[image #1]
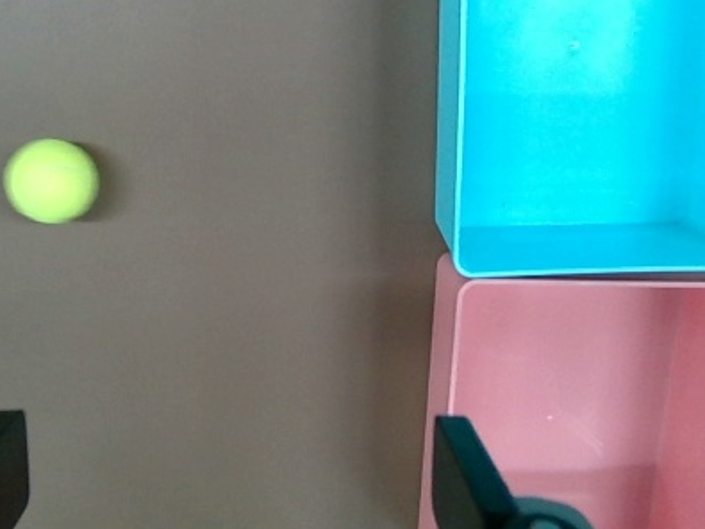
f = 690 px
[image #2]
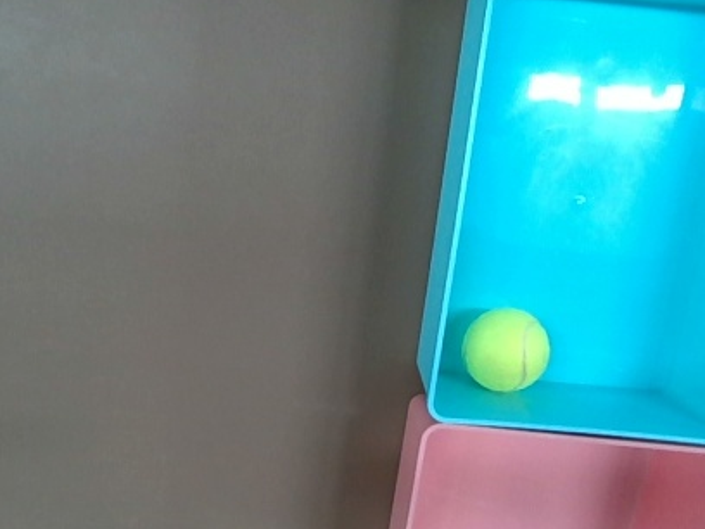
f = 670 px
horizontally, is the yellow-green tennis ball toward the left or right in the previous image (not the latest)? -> left
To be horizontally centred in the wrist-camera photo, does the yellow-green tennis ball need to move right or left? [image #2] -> left
